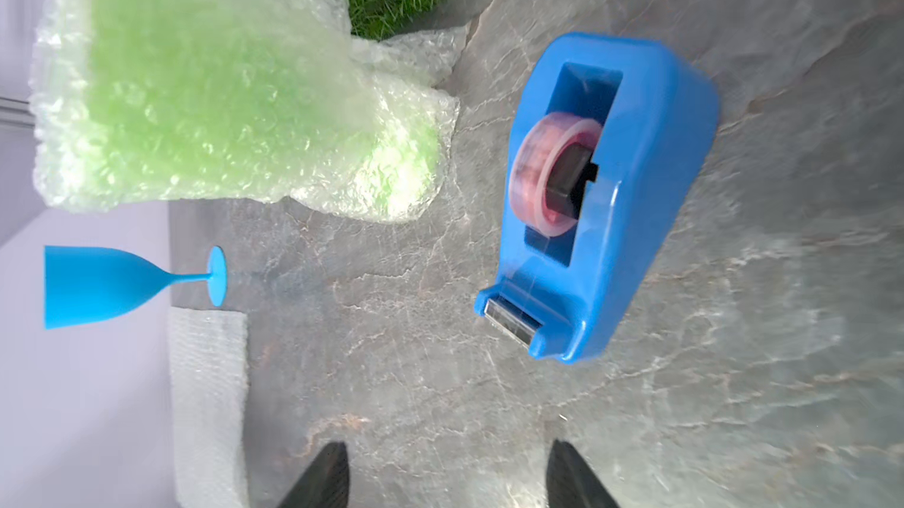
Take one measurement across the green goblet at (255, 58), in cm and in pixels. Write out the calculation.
Physical size: about 17.5 cm
Edges: (34, 51), (452, 65)
Apparent size = sqrt((452 - 34)^2 + (65 - 51)^2) = 418 px
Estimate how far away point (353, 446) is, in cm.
31.3
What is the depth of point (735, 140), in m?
0.144
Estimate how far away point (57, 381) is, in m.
0.644
